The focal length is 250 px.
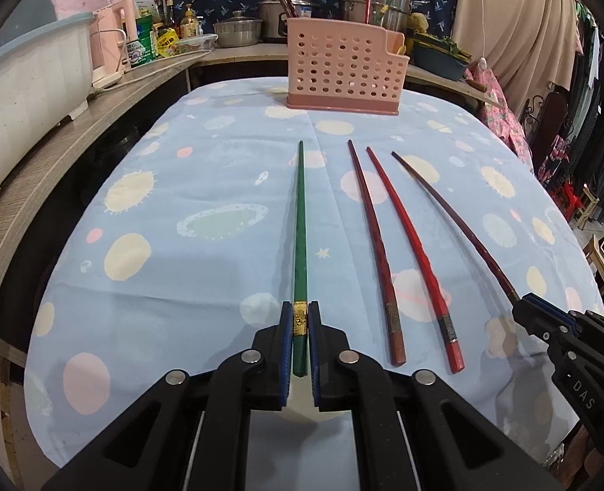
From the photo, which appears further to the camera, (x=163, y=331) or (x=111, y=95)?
(x=111, y=95)

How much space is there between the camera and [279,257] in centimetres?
17.0

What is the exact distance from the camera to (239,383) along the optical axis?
6.3cm

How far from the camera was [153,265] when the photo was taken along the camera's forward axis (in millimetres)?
160

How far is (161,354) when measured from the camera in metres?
0.122

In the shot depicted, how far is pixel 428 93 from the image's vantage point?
2.286 feet

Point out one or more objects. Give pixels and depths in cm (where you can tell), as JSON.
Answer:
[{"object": "wooden counter", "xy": [58, 143]}, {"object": "white tub", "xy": [21, 75]}, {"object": "dark red chopstick", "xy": [379, 251], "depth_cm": 17.3}, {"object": "pink perforated utensil basket", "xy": [344, 79], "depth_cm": 29.9}, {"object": "blue patterned tablecloth", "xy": [203, 264], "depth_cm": 16.3}, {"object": "green chopstick", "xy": [300, 223], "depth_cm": 18.2}]

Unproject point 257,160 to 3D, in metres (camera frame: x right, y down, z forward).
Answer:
(-0.046, -0.086, 0.240)

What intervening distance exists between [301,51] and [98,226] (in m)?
0.335

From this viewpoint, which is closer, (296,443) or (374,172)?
(296,443)

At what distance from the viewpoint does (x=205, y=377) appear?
0.071 meters

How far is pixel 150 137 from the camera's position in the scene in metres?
0.282

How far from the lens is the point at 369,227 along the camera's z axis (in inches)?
7.48

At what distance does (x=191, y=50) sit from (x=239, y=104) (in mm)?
558

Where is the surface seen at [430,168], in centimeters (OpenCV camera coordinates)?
(15.0, -9.0, 25.2)

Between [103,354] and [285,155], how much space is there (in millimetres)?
244

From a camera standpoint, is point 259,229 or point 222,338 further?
point 259,229

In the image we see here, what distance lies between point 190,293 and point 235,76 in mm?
734
